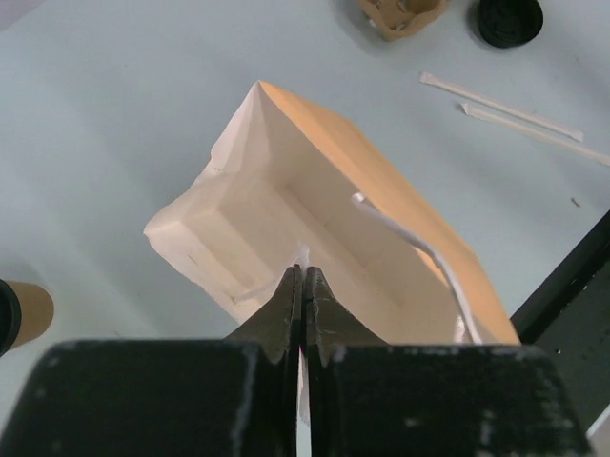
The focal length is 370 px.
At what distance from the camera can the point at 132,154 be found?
1.500ft

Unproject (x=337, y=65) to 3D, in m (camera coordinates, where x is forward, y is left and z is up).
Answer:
(0.490, -0.039, 0.220)

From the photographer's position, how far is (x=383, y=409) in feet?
0.102

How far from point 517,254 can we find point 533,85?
237mm

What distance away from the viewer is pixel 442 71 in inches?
19.68

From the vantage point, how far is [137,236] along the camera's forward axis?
0.447m

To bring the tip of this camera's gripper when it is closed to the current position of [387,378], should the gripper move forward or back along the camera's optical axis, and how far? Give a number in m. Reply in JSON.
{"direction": "back", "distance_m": 0.117}

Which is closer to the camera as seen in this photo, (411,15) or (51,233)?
(51,233)

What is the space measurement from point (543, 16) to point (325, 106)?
34.3 cm

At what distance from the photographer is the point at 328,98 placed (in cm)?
48.4

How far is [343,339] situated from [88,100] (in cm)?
51.0

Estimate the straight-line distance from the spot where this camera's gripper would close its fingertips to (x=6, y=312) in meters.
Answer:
0.341

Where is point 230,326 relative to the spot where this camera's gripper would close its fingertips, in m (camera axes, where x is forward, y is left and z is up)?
(0.295, 0.091, -0.095)

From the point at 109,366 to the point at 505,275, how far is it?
1.715 ft

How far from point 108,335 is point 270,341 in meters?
0.433

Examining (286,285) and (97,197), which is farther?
(97,197)

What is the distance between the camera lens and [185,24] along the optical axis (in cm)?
48.0

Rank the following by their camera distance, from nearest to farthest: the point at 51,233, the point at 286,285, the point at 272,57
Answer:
the point at 286,285 < the point at 51,233 < the point at 272,57

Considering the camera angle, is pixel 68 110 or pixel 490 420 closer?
pixel 490 420

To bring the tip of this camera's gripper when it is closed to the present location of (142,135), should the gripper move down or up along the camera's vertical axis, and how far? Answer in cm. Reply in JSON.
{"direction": "up", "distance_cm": 13.7}

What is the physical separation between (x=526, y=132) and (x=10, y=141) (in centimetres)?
65.8

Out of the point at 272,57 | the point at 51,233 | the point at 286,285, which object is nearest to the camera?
the point at 286,285

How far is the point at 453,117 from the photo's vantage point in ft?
1.622

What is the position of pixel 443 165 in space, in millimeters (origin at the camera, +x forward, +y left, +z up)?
(486, -177, 87)

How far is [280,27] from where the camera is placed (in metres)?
0.490

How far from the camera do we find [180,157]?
461 millimetres

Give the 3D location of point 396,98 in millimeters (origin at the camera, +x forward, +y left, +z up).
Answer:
(491, -117, 176)
